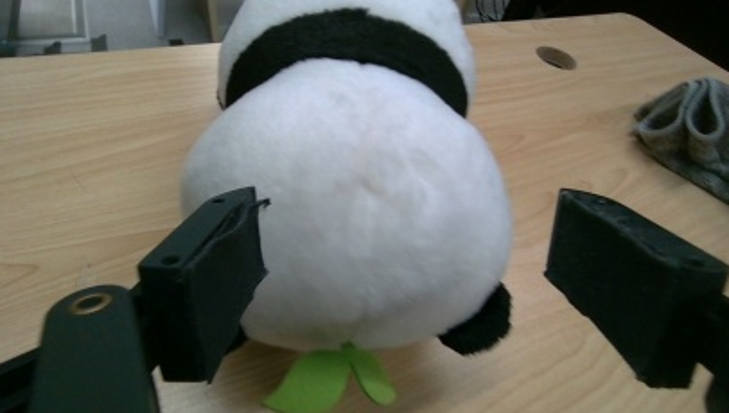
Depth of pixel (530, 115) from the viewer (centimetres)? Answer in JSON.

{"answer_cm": 36.0}

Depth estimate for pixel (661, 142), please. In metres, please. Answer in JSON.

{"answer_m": 0.329}

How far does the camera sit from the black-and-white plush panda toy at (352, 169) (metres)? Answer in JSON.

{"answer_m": 0.118}

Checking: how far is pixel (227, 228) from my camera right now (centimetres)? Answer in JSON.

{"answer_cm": 8.0}

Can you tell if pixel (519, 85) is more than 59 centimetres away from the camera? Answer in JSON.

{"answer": false}

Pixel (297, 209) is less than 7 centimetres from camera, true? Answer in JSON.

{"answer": false}

